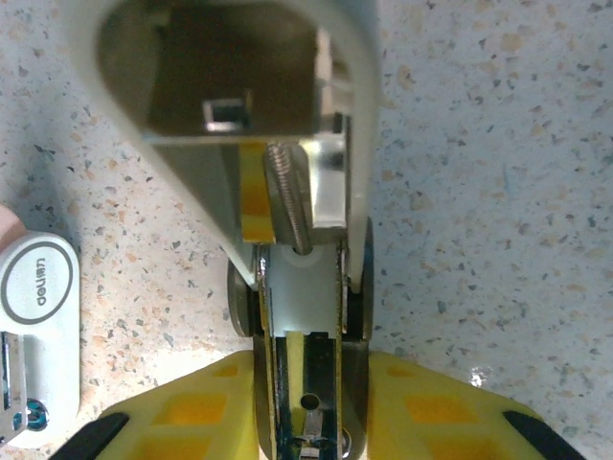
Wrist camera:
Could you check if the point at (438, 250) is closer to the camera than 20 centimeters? yes
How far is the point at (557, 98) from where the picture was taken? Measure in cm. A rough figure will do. 8
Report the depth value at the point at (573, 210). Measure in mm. 86
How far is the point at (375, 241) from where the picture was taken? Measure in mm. 94
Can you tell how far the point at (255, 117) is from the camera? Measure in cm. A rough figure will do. 4
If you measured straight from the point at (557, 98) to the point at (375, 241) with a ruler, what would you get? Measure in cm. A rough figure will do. 5
